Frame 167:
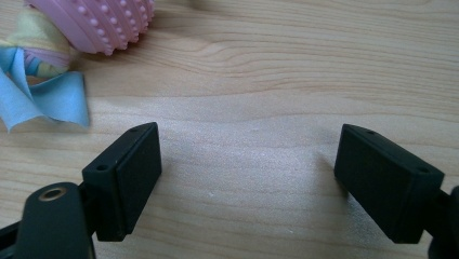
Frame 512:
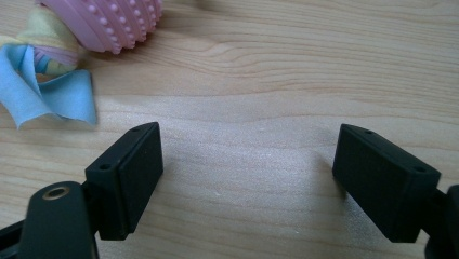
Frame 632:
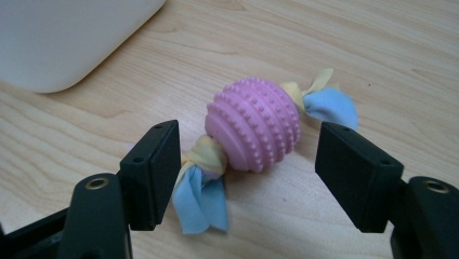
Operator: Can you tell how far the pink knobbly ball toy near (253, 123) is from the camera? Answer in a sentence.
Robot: It's 4.7 in away.
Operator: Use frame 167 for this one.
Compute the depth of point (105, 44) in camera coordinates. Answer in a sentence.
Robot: Its depth is about 4.4 in.
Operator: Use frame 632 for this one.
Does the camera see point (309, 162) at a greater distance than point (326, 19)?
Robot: No.
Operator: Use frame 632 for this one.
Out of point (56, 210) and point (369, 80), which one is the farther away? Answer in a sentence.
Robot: That's point (369, 80).
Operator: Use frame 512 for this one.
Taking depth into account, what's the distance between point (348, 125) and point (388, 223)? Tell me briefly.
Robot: Close to 1.3 in.
